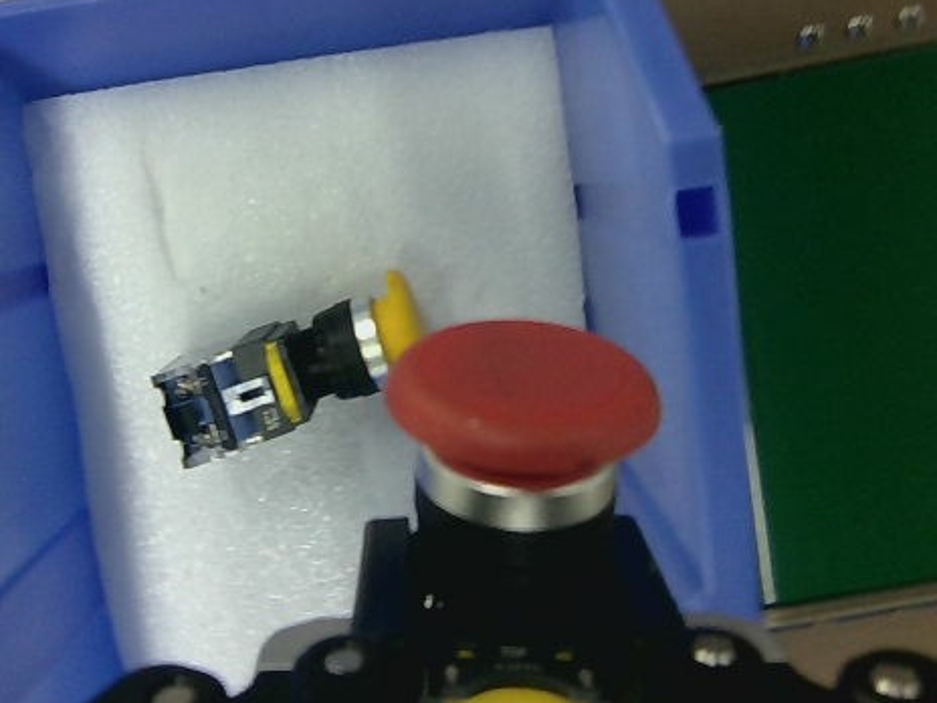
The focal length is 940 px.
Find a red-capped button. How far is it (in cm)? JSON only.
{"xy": [522, 405], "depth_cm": 13.1}
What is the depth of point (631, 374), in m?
0.14
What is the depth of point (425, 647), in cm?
11.8
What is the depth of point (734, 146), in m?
0.26
